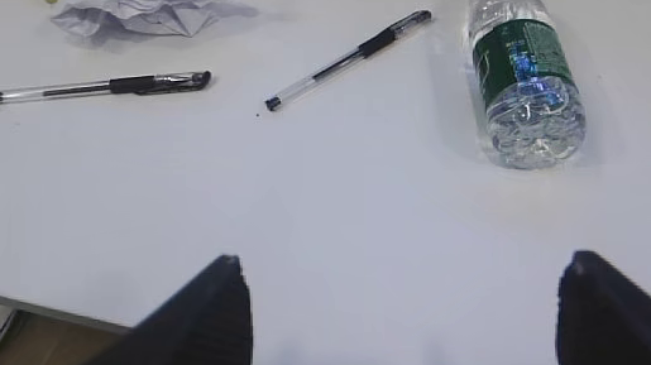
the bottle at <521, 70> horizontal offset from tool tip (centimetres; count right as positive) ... 7.6
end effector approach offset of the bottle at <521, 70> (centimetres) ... 25.4
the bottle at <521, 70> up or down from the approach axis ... down
